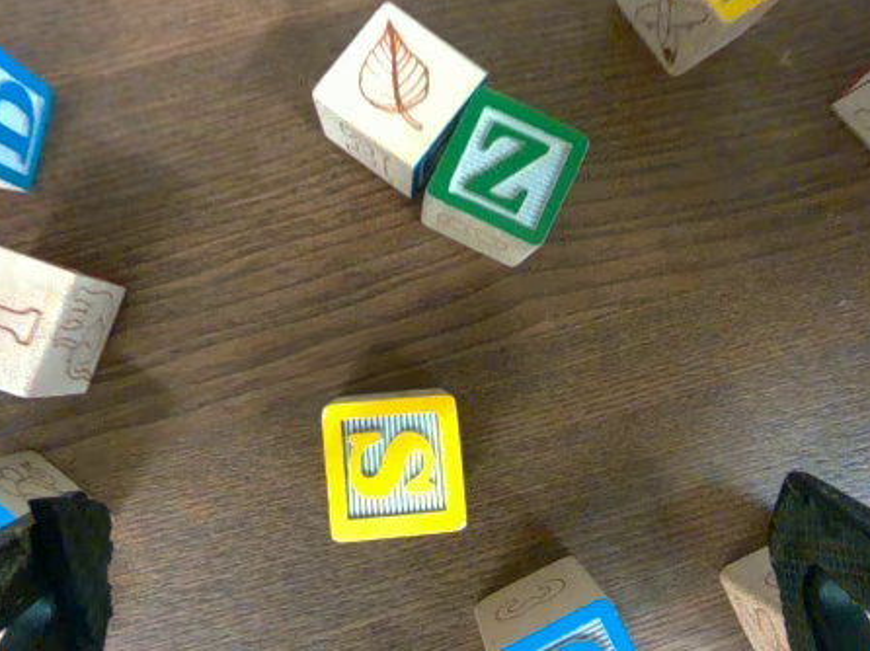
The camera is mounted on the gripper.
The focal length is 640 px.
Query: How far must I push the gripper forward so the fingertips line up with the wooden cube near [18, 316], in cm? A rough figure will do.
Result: 6cm
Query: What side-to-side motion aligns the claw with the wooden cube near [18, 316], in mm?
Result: left 93mm
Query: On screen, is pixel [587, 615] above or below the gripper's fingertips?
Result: below
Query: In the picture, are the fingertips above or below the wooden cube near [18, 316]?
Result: below
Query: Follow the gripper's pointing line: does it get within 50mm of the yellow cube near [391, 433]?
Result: yes
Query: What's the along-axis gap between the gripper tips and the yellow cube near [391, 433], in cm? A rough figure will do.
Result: 5cm
